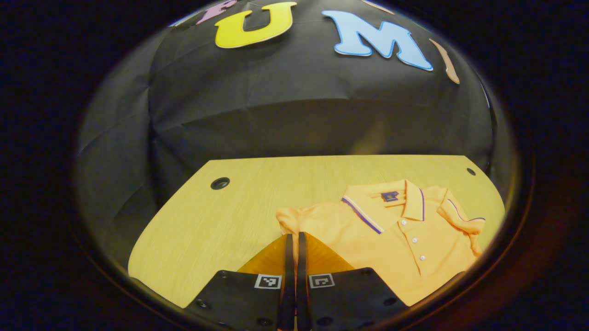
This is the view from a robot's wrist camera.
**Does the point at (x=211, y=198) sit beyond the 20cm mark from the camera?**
Yep

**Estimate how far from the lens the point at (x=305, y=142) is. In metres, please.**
Roughly 0.450m from the viewpoint.

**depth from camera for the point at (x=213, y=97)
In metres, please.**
Around 0.397m.

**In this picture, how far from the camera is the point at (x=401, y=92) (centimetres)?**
30.9cm from the camera.

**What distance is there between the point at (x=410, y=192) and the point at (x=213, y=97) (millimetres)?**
Straight line: 637mm.

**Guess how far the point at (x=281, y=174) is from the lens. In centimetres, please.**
It's roughly 35.6cm from the lens.

